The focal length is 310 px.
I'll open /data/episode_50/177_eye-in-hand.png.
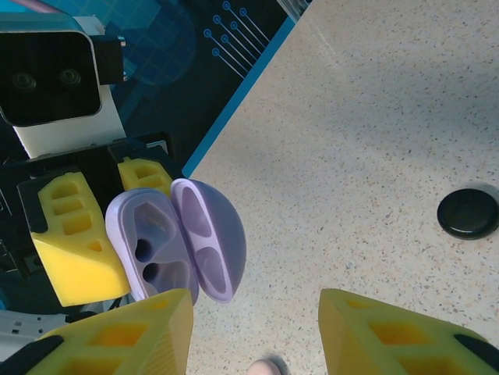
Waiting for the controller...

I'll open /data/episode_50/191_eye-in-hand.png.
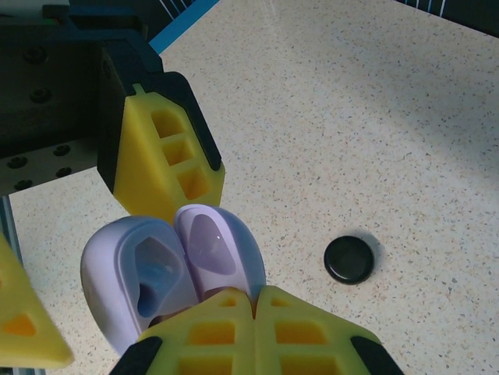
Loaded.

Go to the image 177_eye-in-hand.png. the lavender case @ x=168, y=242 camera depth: 11.0 cm
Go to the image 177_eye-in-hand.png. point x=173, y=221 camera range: 11.3 cm
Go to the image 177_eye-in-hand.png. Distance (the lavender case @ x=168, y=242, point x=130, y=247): 1.3 cm
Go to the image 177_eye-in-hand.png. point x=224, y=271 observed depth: 10.6 cm
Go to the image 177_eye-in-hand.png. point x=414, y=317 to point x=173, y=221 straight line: 8.1 cm
